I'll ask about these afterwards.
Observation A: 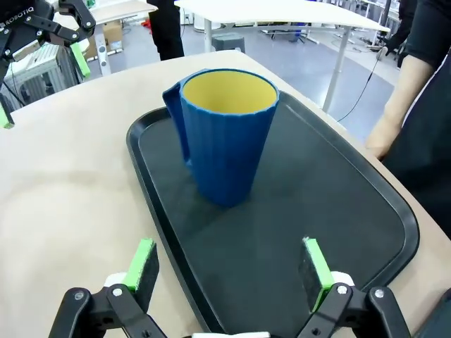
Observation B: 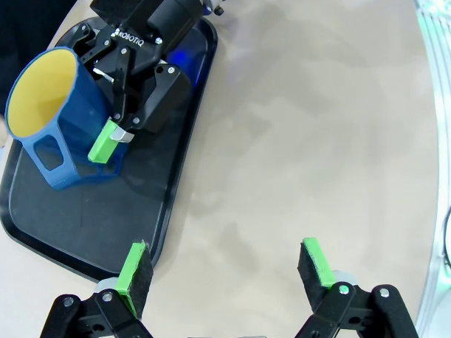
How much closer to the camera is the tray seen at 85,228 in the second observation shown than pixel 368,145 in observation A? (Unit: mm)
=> 193 mm
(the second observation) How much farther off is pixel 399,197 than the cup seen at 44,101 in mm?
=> 53 mm
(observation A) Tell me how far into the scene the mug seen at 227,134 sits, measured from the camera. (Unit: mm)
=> 182 mm
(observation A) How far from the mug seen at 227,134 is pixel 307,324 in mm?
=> 140 mm
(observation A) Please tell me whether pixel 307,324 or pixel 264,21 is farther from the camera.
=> pixel 264,21
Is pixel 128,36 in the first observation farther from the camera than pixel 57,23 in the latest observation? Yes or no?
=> yes
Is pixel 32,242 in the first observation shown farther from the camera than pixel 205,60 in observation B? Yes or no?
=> no
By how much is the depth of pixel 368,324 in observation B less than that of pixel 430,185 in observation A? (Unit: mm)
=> 208 mm
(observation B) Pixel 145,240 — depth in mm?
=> 263 mm
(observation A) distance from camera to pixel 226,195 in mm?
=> 247 mm
